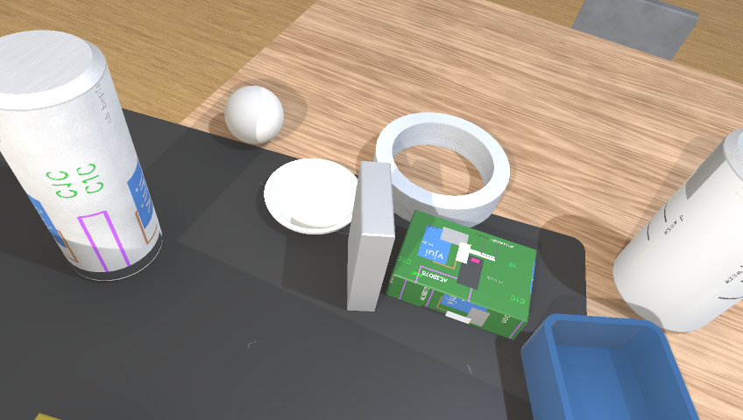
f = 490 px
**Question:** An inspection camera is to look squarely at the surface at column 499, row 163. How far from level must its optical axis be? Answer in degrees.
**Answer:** About 90 deg

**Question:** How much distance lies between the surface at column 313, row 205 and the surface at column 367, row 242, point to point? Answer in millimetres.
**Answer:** About 108 millimeters

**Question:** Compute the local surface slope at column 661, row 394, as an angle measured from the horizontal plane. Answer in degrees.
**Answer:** About 90 deg

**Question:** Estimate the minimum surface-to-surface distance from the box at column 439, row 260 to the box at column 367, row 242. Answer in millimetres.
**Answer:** About 7 millimeters

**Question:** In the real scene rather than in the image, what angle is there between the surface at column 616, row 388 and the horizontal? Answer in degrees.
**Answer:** About 0 deg

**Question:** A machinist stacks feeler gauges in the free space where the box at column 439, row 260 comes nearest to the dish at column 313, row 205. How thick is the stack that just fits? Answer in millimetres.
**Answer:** About 35 millimeters

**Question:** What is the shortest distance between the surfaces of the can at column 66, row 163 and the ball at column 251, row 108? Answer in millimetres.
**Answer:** About 82 millimeters

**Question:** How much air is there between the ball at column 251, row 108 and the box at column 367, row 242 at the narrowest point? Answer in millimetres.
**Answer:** About 99 millimeters

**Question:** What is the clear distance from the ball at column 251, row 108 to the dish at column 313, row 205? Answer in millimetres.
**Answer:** About 26 millimeters

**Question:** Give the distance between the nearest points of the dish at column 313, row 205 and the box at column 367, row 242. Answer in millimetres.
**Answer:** About 6 millimeters

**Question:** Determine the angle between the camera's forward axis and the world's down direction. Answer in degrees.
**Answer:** About 40 deg

